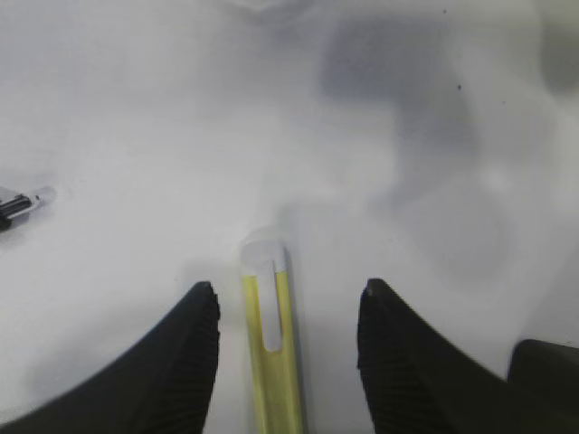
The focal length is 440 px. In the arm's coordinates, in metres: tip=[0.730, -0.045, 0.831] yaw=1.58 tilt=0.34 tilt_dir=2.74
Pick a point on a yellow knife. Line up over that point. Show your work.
Yellow knife: at (271, 353)
Where the gripper would land: (272, 264)
Gap right in the image ≈ 0.000 m
Gap up in the image ≈ -0.029 m
Image right, in the arm's axes = (cos(yaw), sin(yaw)) = (cos(1.58), sin(1.58)) = (-0.009, 1.000)
Image up, in the arm's axes = (-sin(yaw), cos(yaw)) = (-1.000, -0.009)
Move = gap right * image right + gap up * image up = 0.000 * (-0.009, 1.000) + (-0.029) * (-1.000, -0.009) = (0.029, 0.000) m
Goal = tip + move = (0.730, -0.045) + (0.029, 0.000) = (0.759, -0.045) m
Length of the move = sqrt(0.029^2 + 0.000^2) = 0.029 m
Lined up to begin with (within 0.02 m)? 0.029 >= 0.02, so no
